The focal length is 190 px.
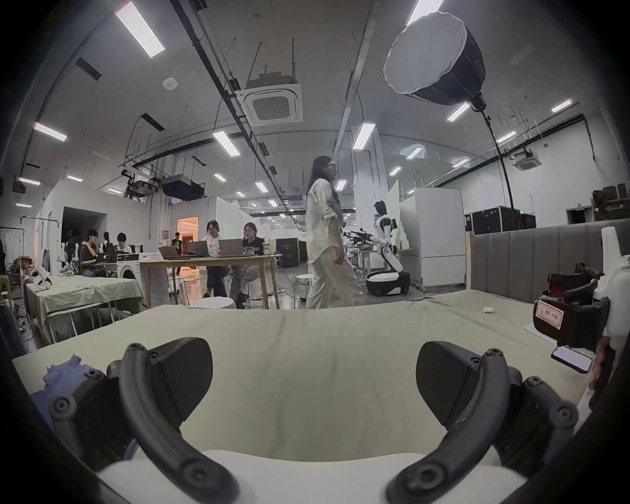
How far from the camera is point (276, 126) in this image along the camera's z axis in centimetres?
534.8

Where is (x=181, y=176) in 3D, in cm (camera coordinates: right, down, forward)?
(-445.0, -253.3, 483.3)

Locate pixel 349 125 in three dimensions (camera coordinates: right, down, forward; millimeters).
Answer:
(1145, -4357, 5370)

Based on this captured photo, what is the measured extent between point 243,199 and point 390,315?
9163 mm

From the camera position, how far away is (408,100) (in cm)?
384.0

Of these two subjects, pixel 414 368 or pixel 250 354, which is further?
pixel 250 354

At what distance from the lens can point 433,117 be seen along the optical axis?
14.351 ft

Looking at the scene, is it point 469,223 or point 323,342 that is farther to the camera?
point 469,223

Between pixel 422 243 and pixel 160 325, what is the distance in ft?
10.963

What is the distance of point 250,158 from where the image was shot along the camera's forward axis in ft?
22.708

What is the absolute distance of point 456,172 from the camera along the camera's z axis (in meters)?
6.065

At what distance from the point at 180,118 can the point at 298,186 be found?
6448mm

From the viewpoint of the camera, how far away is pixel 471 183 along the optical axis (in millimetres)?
5370

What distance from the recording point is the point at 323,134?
5.906m

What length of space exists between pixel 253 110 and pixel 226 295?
3.071 meters

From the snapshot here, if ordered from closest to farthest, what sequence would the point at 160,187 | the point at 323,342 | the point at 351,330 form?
the point at 323,342
the point at 351,330
the point at 160,187

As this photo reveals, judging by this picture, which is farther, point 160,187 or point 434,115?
point 160,187

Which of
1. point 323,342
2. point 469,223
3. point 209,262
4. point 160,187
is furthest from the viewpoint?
point 160,187

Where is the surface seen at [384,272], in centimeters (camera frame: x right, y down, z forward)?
(116.4, 34.3, 302.3)

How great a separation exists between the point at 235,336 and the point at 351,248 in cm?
351.5

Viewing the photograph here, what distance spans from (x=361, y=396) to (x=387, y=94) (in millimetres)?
6165

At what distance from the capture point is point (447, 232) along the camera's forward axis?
271.7 cm

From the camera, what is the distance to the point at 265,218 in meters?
8.768
